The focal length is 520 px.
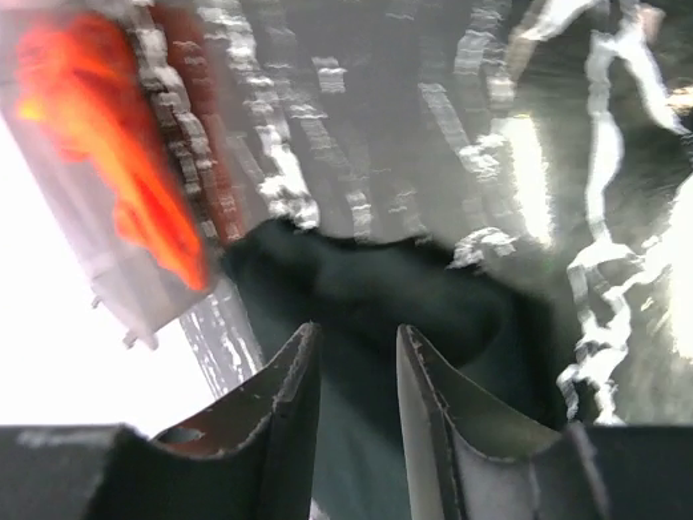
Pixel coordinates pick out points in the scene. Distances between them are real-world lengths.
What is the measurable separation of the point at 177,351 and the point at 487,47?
0.825 m

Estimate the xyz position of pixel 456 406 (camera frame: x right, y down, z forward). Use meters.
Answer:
(0.018, 0.024, 0.085)

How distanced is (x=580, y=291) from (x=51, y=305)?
78.7cm

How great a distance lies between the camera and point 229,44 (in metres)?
0.293

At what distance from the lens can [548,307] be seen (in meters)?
0.185

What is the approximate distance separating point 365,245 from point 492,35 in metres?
0.134

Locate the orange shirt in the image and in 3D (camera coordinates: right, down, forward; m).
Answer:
[108,125], at (-0.188, -0.106, 0.416)

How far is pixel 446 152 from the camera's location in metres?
0.193

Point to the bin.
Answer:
(55, 205)

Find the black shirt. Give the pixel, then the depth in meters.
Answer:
(386, 290), 0.264 meters

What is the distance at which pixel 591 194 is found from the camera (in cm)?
15.2

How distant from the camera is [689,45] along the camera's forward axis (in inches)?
4.53

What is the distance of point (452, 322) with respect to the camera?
0.749 ft

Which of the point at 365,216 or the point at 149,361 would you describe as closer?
the point at 365,216

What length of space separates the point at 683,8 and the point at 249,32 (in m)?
0.209

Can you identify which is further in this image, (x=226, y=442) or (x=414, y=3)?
(x=414, y=3)

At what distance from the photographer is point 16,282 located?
741 millimetres

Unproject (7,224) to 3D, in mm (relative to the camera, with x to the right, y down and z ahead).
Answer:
(-465, -49, 724)

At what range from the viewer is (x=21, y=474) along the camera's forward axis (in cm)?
3.3

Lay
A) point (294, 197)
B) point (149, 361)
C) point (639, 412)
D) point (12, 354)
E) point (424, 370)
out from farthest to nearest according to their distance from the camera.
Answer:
point (149, 361) → point (12, 354) → point (294, 197) → point (639, 412) → point (424, 370)
